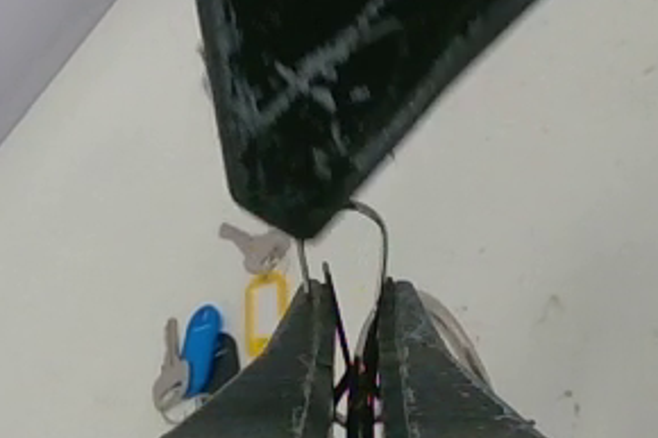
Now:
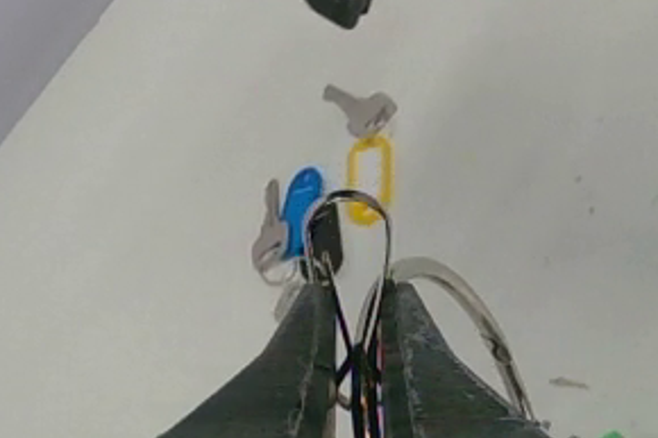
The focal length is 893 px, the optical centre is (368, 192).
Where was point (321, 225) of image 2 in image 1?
[222, 361]
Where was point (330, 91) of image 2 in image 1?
[225, 229]
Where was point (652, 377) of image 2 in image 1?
out of view
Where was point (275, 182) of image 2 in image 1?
[174, 321]
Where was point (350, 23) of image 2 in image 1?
moved
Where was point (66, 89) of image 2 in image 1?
out of view
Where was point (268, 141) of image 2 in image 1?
[165, 280]
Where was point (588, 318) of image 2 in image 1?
out of view
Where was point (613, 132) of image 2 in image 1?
[493, 262]
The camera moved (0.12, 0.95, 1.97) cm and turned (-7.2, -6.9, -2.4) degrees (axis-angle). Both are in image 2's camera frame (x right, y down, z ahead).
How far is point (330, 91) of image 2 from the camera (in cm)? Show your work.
In image 1: (225, 229)
Lens distortion: small
With the camera's turn undone = (225, 229) rotated by (7.2, 6.9, 2.4) degrees = (335, 113)
Shift in y = 113 - 91 = 22 px
Pixels from centre = 113 - 192 = -79 px
Depth = (focal length × move down - pixels from centre × move ahead) / shift = (893 × 0.95 - (-79) × 1.97) / 22 = (848.35 - (-155.63)) / 22 = 1003.98 / 22 = 45.6 cm
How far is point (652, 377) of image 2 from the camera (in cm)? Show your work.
In image 1: out of view, so can't triangulate
Depth ≈ 29.8 cm
